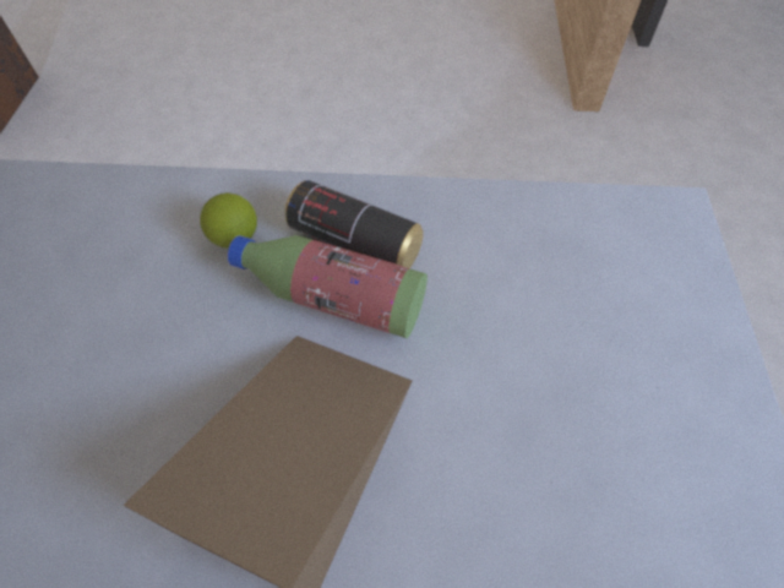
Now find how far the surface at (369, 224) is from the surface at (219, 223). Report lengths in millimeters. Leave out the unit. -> 144
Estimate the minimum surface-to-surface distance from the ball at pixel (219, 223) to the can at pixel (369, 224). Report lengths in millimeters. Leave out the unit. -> 28
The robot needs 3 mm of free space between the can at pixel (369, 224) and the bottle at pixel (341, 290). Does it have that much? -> yes
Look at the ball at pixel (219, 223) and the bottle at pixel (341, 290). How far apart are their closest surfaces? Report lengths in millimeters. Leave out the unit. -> 5
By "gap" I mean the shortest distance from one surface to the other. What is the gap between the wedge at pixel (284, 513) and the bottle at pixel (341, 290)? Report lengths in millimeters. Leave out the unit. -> 28
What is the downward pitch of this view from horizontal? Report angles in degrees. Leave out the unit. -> 57
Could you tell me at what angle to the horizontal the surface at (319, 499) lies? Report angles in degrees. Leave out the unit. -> 28
